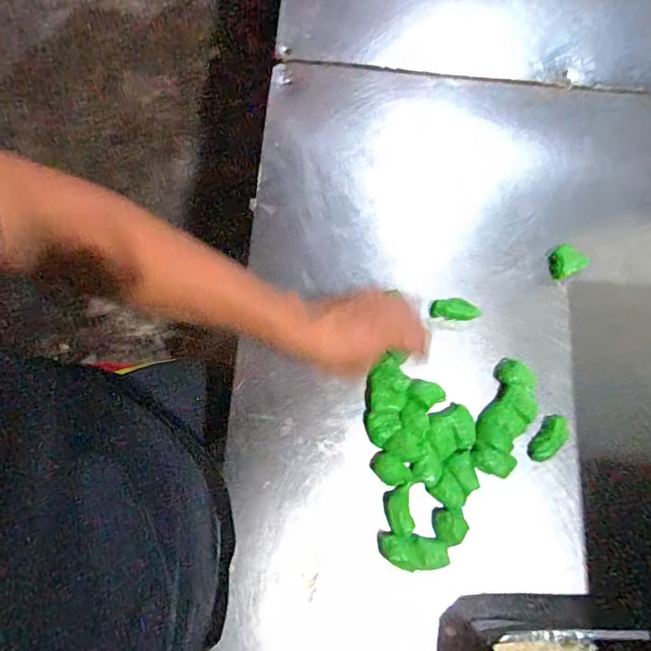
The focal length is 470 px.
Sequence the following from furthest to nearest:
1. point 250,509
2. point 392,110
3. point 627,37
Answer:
point 627,37, point 392,110, point 250,509

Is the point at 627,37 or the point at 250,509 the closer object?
the point at 250,509

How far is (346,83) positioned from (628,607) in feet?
2.32

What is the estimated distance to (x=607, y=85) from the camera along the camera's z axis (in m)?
0.71

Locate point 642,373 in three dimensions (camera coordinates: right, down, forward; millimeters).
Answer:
(373, 58, 572)

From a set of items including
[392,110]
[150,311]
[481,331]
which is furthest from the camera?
[392,110]

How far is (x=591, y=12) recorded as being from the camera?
734 mm

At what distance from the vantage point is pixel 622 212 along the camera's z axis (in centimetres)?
64.1

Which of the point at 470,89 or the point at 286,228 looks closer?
the point at 286,228

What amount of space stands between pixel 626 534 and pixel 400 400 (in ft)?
0.90

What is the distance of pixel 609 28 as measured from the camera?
0.73 metres

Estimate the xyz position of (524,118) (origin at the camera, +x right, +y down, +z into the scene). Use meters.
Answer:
(0.277, -0.288, 0.686)

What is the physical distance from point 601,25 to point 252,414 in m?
0.75

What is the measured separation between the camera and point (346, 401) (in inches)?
20.79

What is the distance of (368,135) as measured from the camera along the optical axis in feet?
2.11

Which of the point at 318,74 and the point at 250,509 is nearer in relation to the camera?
the point at 250,509

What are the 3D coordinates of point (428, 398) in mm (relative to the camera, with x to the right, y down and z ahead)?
(114, 81, 524)

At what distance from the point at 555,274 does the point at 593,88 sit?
31.3 centimetres

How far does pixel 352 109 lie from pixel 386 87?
0.211 feet

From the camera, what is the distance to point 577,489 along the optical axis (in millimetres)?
543

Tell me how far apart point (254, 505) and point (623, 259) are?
53.9 centimetres

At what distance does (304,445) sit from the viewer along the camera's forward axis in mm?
513

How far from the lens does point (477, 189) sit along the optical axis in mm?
637
